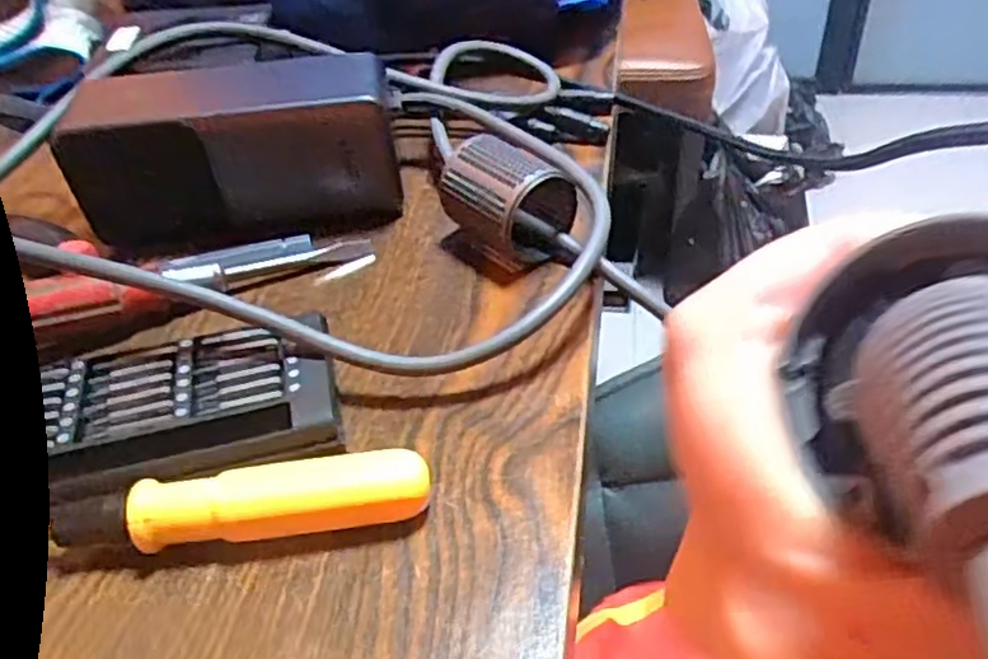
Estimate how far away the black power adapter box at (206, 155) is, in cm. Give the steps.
Endpoints: (62, 175), (395, 138)
Real span ≈ 14.1 cm
Span in the image = √((395 - 62)² + (175 - 138)²) = 335 px
Focal length ≈ 800 px
Depth = focal length · real span / span in the image = 800 · 14.1 / 335 = 33.7 cm
